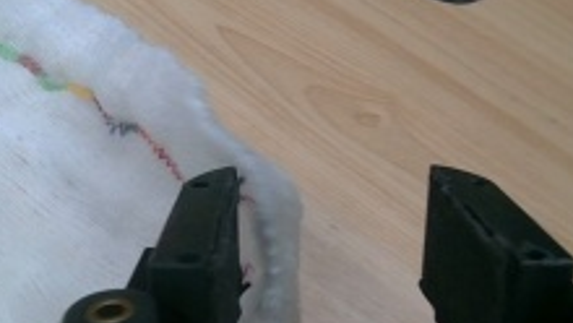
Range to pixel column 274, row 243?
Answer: The depth is 0.130 m.
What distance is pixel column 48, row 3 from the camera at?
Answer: Its depth is about 0.177 m.
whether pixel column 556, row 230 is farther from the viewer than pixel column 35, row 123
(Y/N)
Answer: Y
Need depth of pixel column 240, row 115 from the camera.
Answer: Its depth is about 0.187 m.
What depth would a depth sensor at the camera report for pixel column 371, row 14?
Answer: Around 0.224 m.
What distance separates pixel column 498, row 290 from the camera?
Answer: Close to 0.073 m.
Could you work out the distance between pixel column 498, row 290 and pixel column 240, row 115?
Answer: They're about 0.126 m apart.
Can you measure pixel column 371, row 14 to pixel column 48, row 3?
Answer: They're about 0.118 m apart.
